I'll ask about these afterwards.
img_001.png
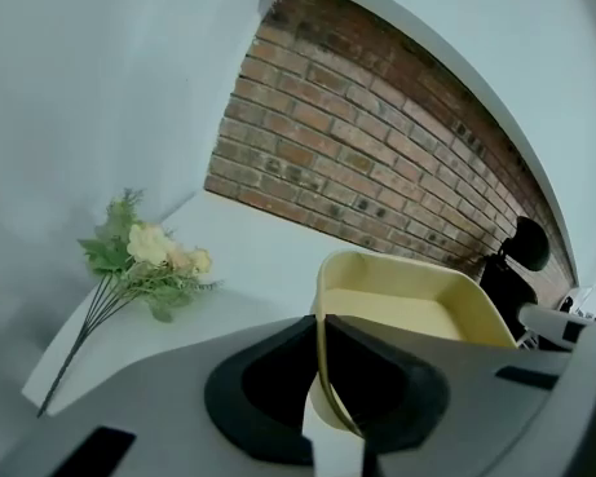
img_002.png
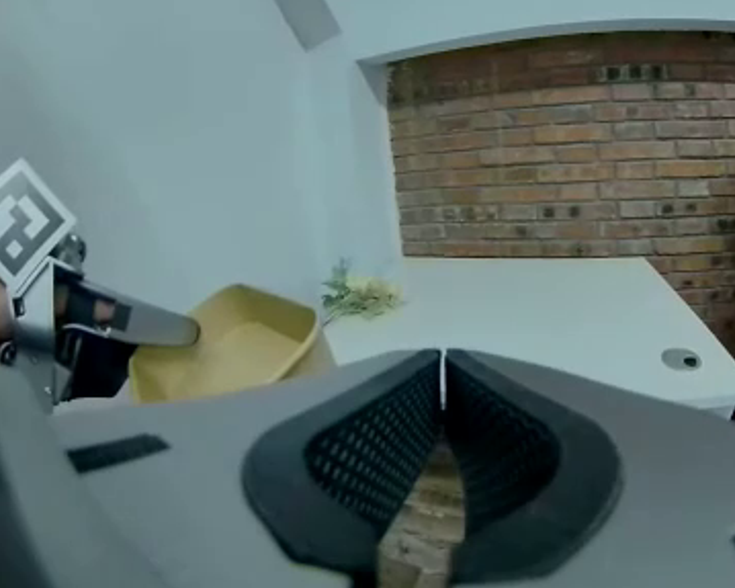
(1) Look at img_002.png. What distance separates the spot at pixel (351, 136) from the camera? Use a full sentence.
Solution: Relative to the camera, the spot at pixel (351, 136) sits at a depth of 81.2 cm.
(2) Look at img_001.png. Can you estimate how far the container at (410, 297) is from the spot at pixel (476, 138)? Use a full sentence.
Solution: The actual distance between the spot at pixel (476, 138) and the container at (410, 297) is close to 78.4 cm.
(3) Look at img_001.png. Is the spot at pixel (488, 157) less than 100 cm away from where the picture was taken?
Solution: yep
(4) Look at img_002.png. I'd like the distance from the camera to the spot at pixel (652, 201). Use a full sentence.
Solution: The distance between the camera and the spot at pixel (652, 201) comes out to 61.6 cm.
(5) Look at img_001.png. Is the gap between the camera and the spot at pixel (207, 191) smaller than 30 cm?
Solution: nope
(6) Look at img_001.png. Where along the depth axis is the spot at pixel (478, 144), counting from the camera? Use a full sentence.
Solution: The distance between the lens and the spot at pixel (478, 144) is 51.5 cm.
